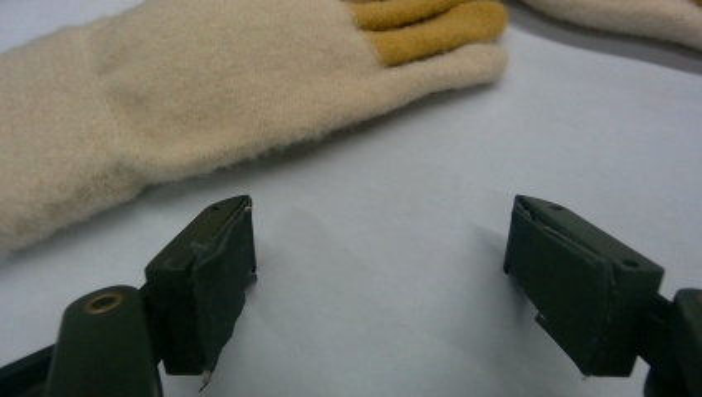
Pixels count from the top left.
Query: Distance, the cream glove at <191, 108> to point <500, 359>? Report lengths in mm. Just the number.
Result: 113
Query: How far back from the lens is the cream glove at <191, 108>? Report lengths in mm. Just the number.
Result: 107
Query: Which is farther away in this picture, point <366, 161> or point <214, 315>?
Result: point <366, 161>
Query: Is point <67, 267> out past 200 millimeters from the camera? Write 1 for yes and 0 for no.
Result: 0
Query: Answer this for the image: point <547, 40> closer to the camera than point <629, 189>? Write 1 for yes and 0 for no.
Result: 0
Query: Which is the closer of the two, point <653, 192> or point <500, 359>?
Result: point <500, 359>
